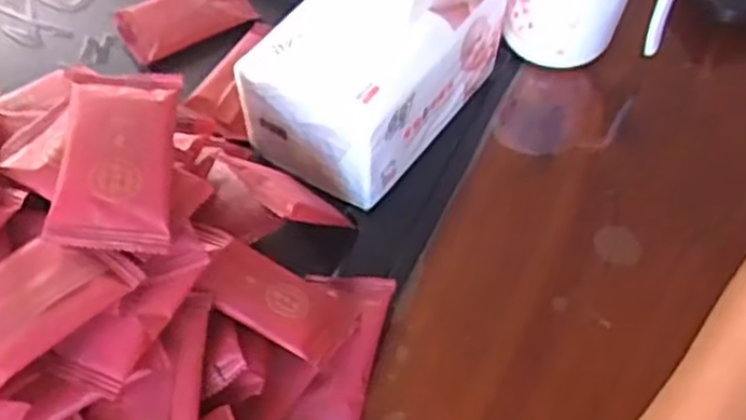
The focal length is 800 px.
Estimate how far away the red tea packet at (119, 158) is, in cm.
35.1
